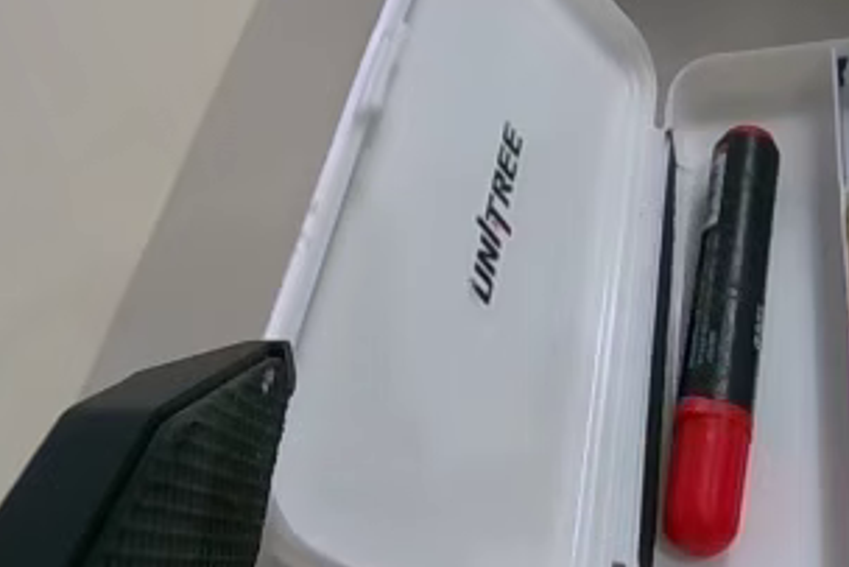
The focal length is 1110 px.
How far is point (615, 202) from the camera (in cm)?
27.7
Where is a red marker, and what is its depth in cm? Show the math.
Position in the image: (727, 336)
Opposite edges: (687, 338), (757, 345)
Span in pixels = sqrt((757 - 687)**2 + (345 - 338)**2) = 70 px
Actual span ~ 1.6 cm
Depth = focal length * actual span / span in pixels = 1110 * 1.6 / 70 = 25.4 cm
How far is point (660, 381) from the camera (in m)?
0.261
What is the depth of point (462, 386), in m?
0.205
